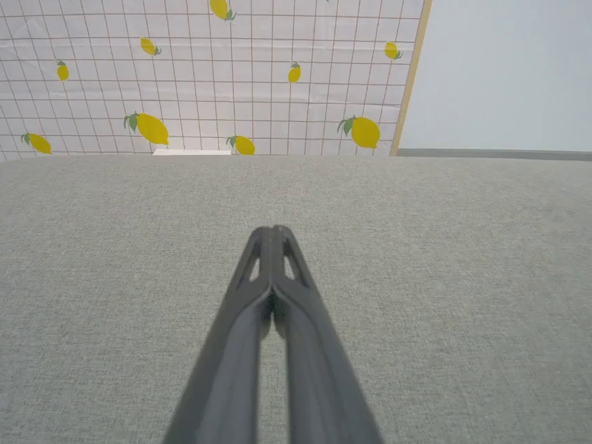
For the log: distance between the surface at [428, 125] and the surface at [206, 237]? 106.1 cm
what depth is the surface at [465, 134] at 118.2 cm
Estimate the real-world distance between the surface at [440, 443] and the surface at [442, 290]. 10.4 cm
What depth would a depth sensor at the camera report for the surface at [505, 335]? 22.8 cm
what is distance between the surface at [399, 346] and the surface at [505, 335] 7.1 cm
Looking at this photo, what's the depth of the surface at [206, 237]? 28.3 cm
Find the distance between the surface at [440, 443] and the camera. 17.7 cm
